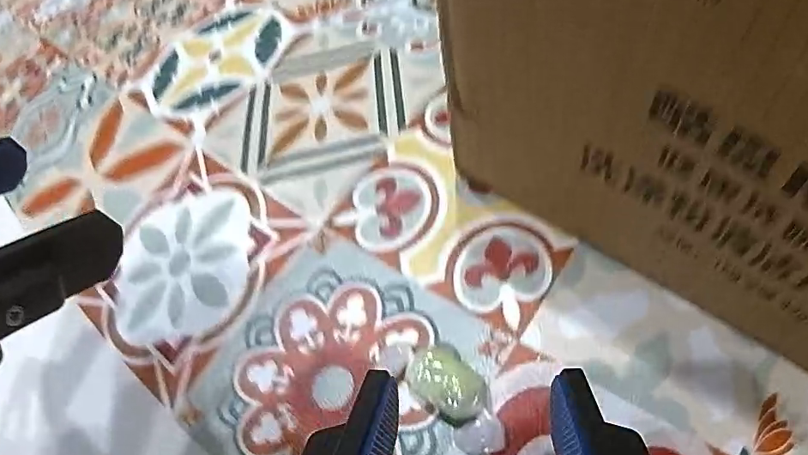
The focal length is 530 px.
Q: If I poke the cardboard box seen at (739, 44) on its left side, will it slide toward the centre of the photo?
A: No.
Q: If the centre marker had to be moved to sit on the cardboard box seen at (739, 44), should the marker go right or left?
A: Right.
